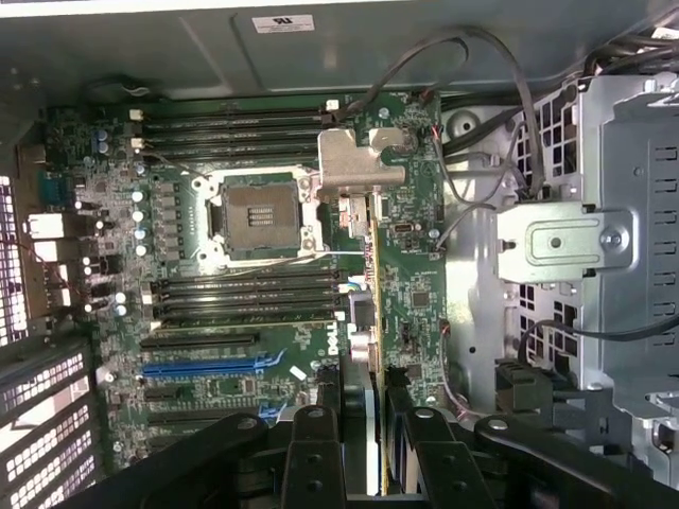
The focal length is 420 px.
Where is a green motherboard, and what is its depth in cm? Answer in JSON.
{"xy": [218, 306], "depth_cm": 32.6}
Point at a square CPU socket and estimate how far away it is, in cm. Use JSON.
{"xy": [262, 212], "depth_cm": 32.2}
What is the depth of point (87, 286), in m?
0.318
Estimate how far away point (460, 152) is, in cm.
34.2
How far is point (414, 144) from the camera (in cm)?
32.0
